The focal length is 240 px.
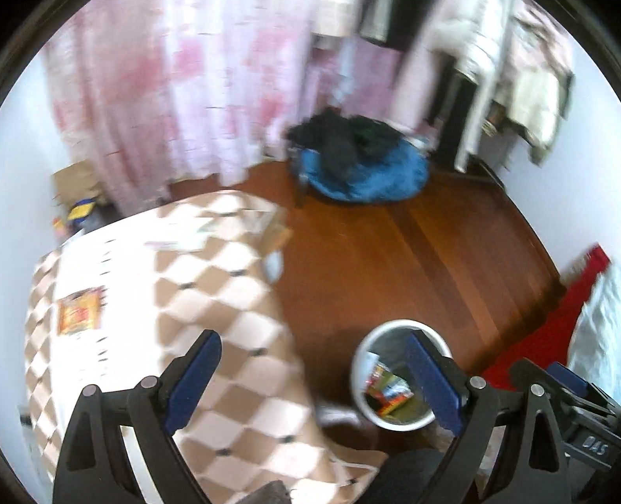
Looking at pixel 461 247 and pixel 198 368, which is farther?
pixel 461 247

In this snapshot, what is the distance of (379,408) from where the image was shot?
1.588ft

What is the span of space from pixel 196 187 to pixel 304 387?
1050 mm

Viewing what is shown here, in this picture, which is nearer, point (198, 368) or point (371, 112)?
point (198, 368)

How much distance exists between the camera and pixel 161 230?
0.327 metres

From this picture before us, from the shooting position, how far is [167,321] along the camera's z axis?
284mm

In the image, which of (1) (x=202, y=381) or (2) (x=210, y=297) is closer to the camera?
(1) (x=202, y=381)

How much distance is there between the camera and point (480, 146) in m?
1.325

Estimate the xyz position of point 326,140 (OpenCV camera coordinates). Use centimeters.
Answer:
(6.2, -43.2, 86.6)

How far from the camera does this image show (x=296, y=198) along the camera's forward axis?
1.048m

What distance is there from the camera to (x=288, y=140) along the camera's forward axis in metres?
1.065

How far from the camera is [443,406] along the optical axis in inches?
2.52

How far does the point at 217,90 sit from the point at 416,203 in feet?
3.415

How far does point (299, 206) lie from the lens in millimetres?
1018

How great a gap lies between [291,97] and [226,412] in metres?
1.087

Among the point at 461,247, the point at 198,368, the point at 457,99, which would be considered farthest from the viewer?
the point at 461,247

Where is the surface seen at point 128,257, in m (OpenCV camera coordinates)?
(-0.315, 0.005, 0.331)

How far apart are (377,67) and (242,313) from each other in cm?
122.8

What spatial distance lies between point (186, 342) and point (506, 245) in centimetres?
155.4

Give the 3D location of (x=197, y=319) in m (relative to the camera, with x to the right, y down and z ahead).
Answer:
(-0.153, 0.090, 0.293)

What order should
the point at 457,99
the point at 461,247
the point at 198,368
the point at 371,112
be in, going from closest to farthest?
the point at 198,368 < the point at 457,99 < the point at 461,247 < the point at 371,112

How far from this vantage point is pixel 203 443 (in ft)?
0.661

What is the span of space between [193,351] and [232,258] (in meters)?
0.275
